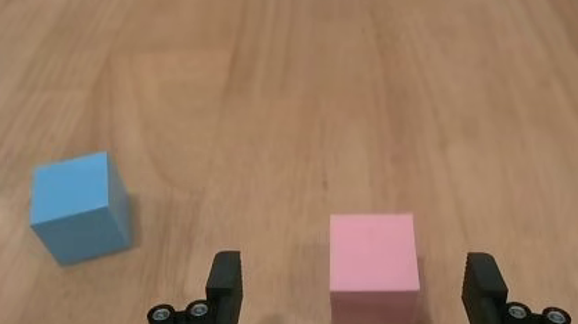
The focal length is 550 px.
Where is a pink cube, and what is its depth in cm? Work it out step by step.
Pixel: (374, 269)
Edge pixels: (330, 271), (417, 271)
Span in pixels = 417 - 330 = 87 px
Real span ~ 2.9 cm
Distance = focal length * real span / span in pixels = 550 * 2.9 / 87 = 18.3 cm
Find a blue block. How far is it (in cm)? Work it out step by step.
Pixel: (78, 195)
Edge pixels: (68, 161), (90, 258)
Span in pixels = sqrt((90 - 68)**2 + (258 - 161)**2) = 99 px
Real span ~ 4.1 cm
Distance = focal length * real span / span in pixels = 550 * 4.1 / 99 = 22.8 cm
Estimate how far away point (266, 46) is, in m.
0.324
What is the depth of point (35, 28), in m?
0.350
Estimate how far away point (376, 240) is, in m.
0.192
